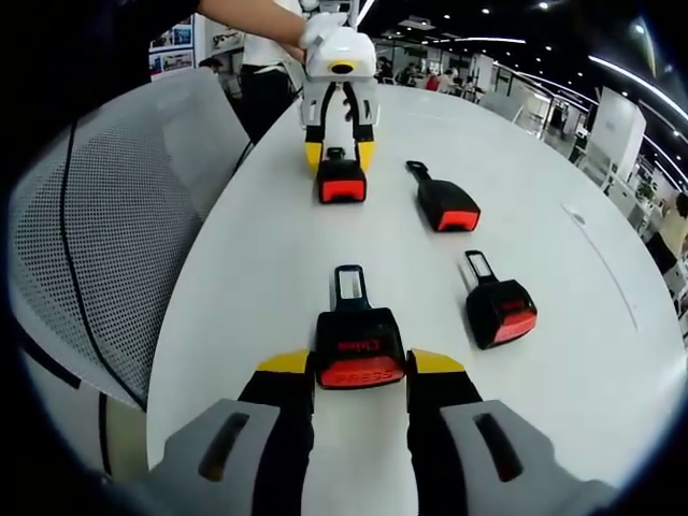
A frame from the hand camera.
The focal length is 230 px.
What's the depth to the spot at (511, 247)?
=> The camera is 0.22 m from the spot at (511, 247).
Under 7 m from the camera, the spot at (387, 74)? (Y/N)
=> Y
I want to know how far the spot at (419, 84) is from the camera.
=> The camera is 3.86 m from the spot at (419, 84).
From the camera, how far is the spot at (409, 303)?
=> Estimated at 0.17 m.
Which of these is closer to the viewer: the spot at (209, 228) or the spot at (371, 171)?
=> Should be the spot at (209, 228).
